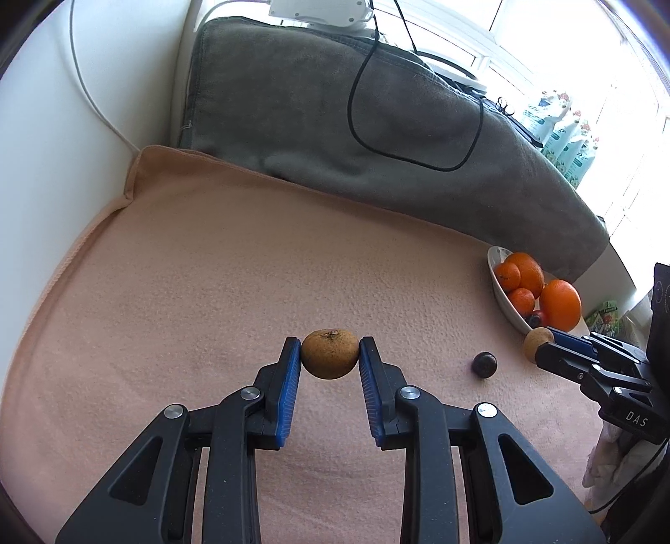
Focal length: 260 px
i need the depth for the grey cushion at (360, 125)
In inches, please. 9.3
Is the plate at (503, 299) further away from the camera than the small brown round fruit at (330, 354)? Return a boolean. true
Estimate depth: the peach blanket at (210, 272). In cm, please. 18.5
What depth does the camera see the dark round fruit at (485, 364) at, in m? 0.190
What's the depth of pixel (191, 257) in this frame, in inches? 7.4
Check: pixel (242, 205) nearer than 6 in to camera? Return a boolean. false
